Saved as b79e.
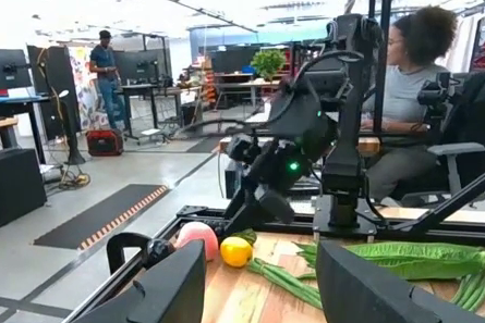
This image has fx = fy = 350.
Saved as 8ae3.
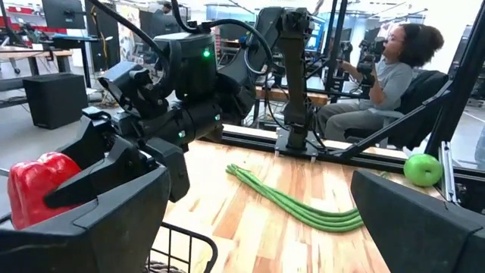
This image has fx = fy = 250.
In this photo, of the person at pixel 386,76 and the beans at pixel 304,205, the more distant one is the person.
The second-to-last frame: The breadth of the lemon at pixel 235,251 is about 5.7 cm.
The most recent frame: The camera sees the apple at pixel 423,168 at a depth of 59.2 cm.
